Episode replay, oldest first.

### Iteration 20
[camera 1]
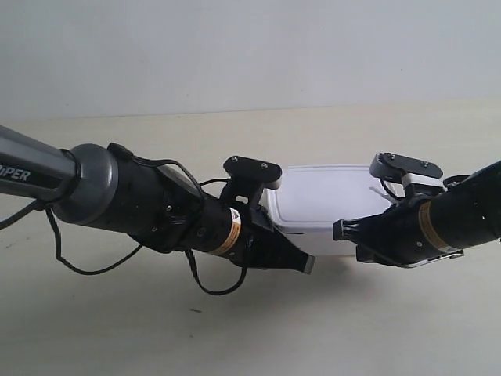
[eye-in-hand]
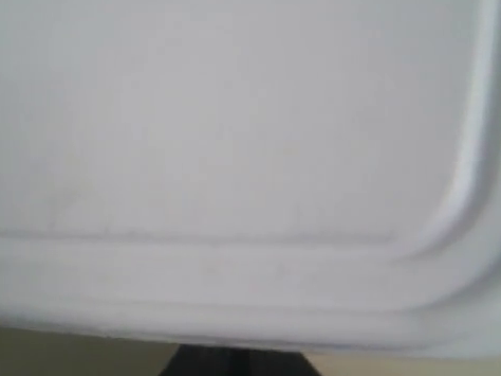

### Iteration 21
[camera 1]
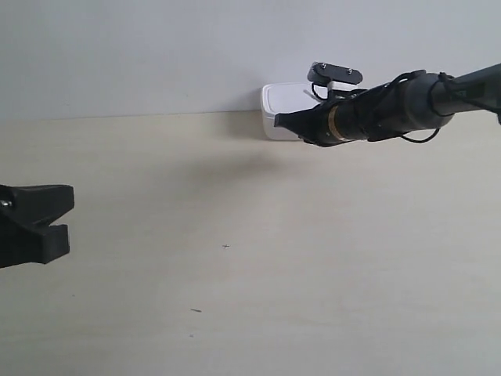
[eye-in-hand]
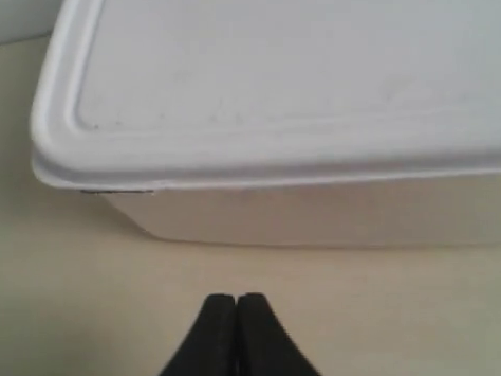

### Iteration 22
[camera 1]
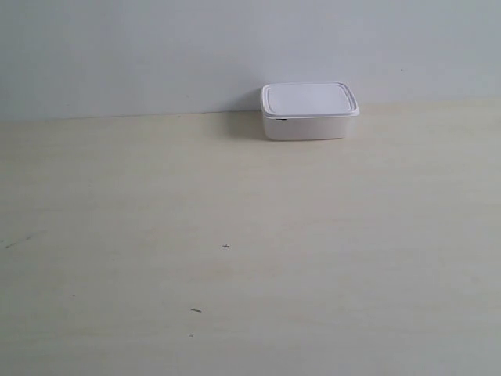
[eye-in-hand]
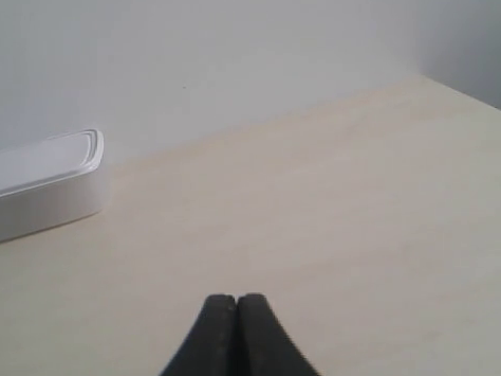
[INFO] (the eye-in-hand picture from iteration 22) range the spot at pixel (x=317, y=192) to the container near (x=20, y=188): 31.6 cm.
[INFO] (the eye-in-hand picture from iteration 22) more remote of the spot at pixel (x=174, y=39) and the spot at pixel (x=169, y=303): The spot at pixel (x=174, y=39).
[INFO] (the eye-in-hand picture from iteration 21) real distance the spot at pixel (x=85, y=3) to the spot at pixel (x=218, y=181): 9.0 cm.
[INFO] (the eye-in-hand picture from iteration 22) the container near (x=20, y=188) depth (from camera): 55.4 cm.
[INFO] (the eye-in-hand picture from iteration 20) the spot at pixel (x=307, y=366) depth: 8.5 cm.
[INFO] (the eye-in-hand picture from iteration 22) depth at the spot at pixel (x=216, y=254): 47.2 cm.
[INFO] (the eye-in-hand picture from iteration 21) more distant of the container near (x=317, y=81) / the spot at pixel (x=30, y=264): The spot at pixel (x=30, y=264).
